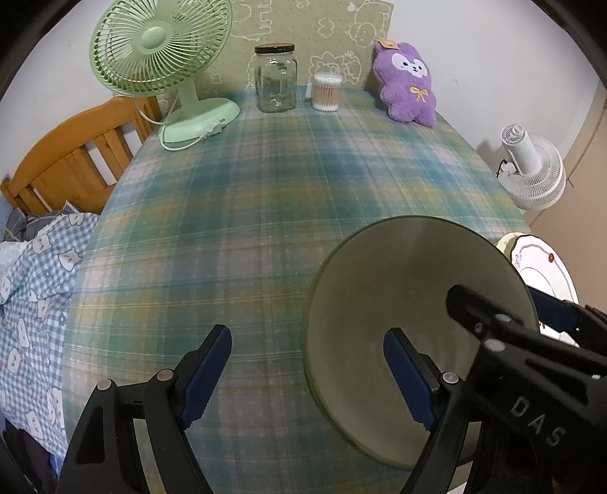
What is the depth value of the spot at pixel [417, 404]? The spot at pixel [417, 404] lies at roughly 6.8 cm from the camera.
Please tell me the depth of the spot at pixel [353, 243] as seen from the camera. The spot at pixel [353, 243] has a depth from the camera of 11.4 cm.
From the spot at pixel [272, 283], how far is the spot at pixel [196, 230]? Taking depth into account, the spot at pixel [272, 283] and the spot at pixel [196, 230] are 10.7 cm apart.
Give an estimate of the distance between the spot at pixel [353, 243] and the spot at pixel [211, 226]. The actual distance between the spot at pixel [353, 243] and the spot at pixel [211, 226] is close to 17.5 cm.
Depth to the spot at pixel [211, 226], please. Seen from the camera, the spot at pixel [211, 226] lies at a depth of 23.3 cm.
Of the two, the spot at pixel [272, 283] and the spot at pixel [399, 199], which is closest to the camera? The spot at pixel [272, 283] and the spot at pixel [399, 199] differ in depth, and the closer of them is the spot at pixel [272, 283].
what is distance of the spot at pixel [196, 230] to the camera The spot at pixel [196, 230] is at a depth of 23.0 cm.
